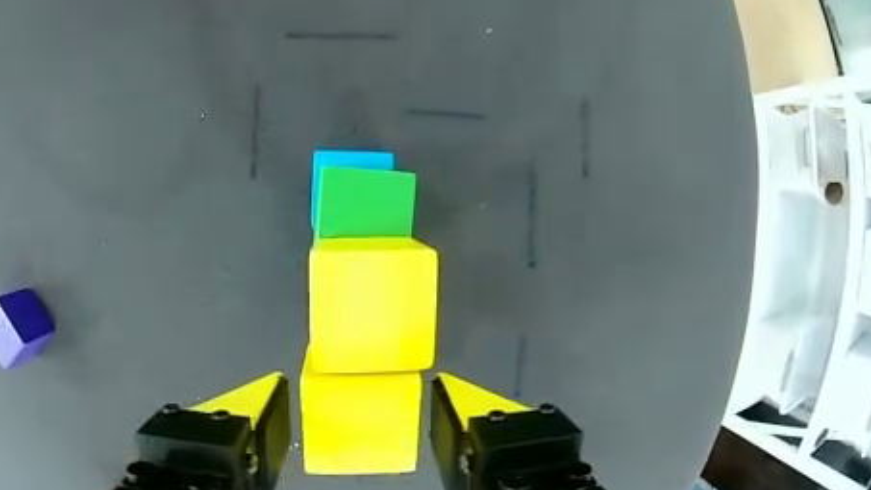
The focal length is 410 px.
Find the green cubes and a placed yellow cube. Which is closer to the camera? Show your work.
Green cubes: pixel (366, 200), depth ≈ 11.7 cm
Placed yellow cube: pixel (373, 298), depth ≈ 8.9 cm
Comparison: 8.9 < 11.7
Answer: placed yellow cube
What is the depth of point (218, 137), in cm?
17.0
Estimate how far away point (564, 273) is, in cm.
18.3
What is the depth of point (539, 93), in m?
0.176
